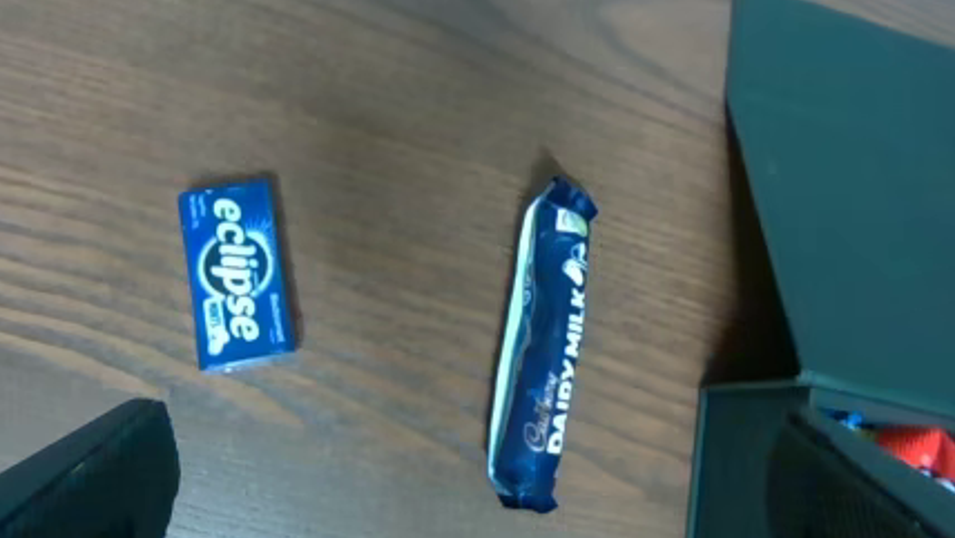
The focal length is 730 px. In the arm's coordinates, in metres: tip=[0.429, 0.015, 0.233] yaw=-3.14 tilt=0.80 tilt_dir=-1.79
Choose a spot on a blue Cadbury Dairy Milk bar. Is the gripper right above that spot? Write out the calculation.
Blue Cadbury Dairy Milk bar: at (527, 416)
Going straight down, the gripper lands at: (337, 428)
Offset right in the image ≈ 0.079 m
Offset up in the image ≈ 0.006 m
Image right, in the arm's axes = (cos(yaw), sin(yaw)) = (cos(-3.14), sin(-3.14)) = (-1.000, -0.002)
Image up, in the arm's axes = (-sin(yaw), cos(yaw)) = (0.002, -1.000)
Move = offset right × image right + offset up × image up = 0.079 × (-1.000, -0.002) + 0.006 × (0.002, -1.000) = (-0.079, -0.006) m
New position = tip + move = (0.429, 0.015) + (-0.079, -0.006) = (0.350, 0.009) m
Length of the move = √((-0.079)² + (-0.006)²) = 0.079 m
Lined up (within 0.02 m)? 0.079 ≥ 0.02, so no
